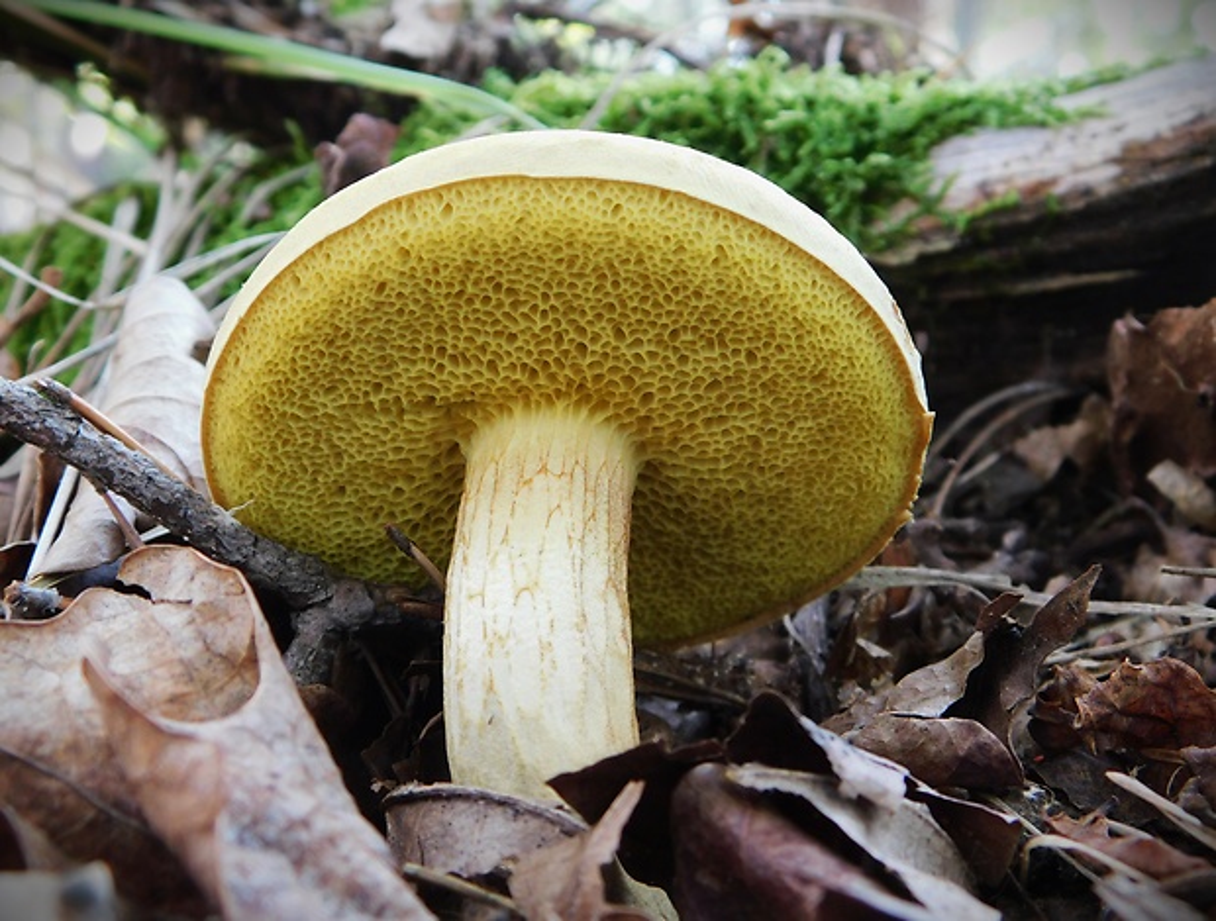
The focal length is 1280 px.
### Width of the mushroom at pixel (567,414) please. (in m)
about 0.079 metres

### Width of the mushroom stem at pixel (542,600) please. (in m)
about 0.020 metres

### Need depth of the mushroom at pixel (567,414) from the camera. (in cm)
about 15.1 centimetres

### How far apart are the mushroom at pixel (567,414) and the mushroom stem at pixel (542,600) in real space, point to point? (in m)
about 0.024 metres

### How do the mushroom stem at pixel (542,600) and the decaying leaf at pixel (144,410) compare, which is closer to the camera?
the mushroom stem

